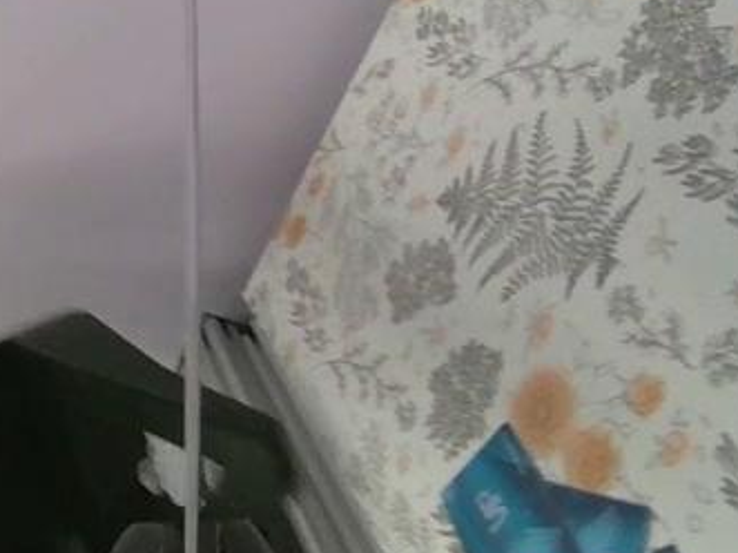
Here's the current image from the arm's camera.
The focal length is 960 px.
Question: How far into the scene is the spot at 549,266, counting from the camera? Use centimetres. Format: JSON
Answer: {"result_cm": 49.6}

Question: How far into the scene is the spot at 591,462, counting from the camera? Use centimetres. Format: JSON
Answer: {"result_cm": 43.5}

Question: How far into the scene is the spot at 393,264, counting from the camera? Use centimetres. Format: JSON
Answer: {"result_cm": 61.3}

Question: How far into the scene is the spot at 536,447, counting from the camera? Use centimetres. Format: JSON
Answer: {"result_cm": 46.3}

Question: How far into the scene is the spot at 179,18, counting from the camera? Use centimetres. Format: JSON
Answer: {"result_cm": 69.9}

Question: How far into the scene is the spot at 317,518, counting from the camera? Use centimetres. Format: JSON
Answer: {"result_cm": 59.3}

